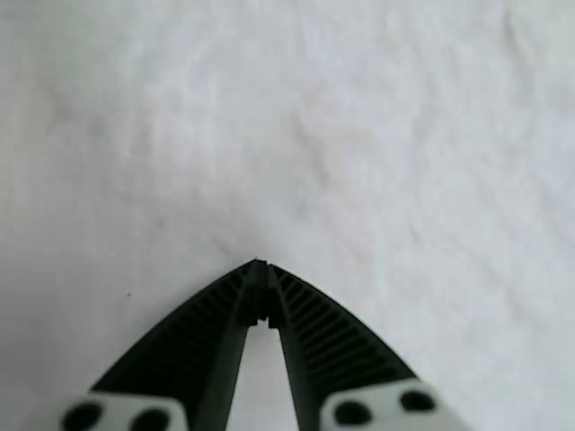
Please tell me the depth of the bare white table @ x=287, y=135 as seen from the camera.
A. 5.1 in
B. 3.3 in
A. 5.1 in
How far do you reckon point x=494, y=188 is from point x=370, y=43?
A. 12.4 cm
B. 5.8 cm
B. 5.8 cm
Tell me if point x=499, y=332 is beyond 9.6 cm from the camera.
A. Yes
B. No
A. Yes
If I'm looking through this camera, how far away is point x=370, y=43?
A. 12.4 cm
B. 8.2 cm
A. 12.4 cm
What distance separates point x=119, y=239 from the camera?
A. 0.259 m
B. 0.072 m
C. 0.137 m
C. 0.137 m
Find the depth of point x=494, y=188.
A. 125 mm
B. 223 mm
A. 125 mm
